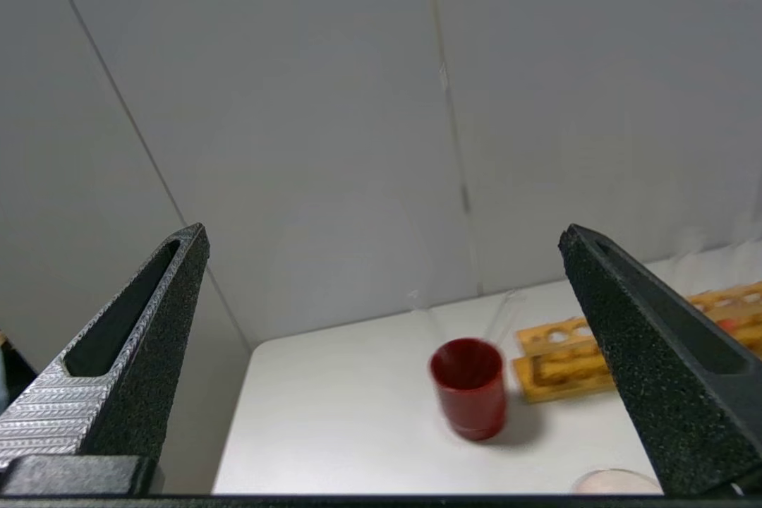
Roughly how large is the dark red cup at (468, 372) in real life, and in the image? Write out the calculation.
True size ≈ 11.1 cm
Edge pixels: (458, 338), (489, 437)
Size in the image = √((489 − 458)² + (437 − 338)²) = 104 px
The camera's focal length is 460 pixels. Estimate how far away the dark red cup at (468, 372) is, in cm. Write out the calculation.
Depth = focal length × true size / size in the image = 460 × 11.1 / 104 = 49.1 cm
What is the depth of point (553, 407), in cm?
50.7
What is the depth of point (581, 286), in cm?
11.2
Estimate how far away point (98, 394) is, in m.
0.071
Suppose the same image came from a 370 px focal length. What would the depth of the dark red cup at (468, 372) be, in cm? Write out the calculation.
Depth = focal length × true size / size in the image = 370 × 11.1 / 104 = 39.5 cm
